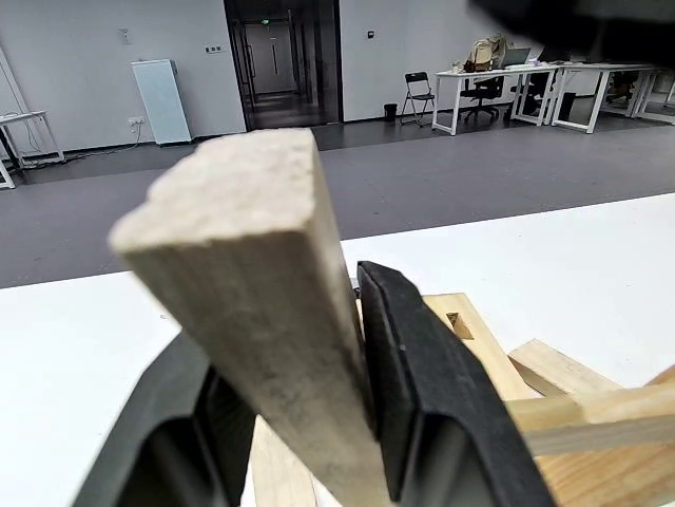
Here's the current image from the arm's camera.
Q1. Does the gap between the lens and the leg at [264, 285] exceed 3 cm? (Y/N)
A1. Y

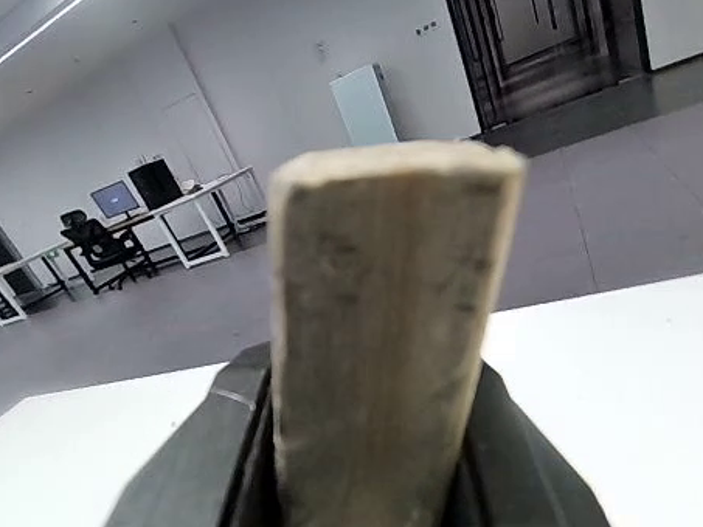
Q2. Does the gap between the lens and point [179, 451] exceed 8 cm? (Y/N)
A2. N

